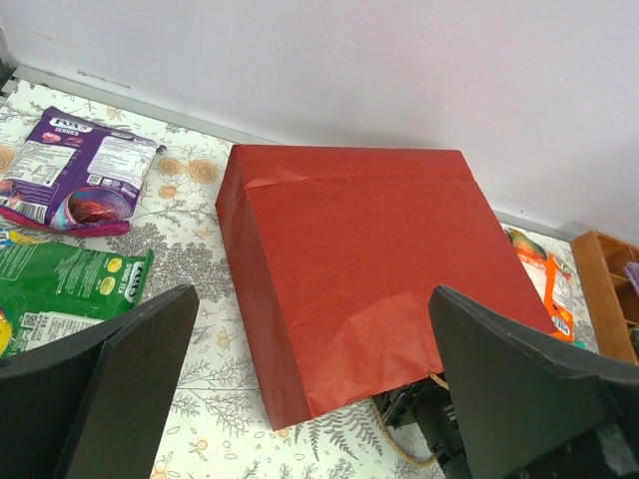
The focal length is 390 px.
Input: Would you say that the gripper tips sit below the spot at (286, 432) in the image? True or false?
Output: False.
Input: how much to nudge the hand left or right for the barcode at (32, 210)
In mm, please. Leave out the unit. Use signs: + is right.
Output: -279
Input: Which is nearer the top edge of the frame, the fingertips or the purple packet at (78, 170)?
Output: The purple packet at (78, 170).
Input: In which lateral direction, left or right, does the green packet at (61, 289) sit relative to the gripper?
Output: left
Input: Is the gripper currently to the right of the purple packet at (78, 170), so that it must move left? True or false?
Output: True.
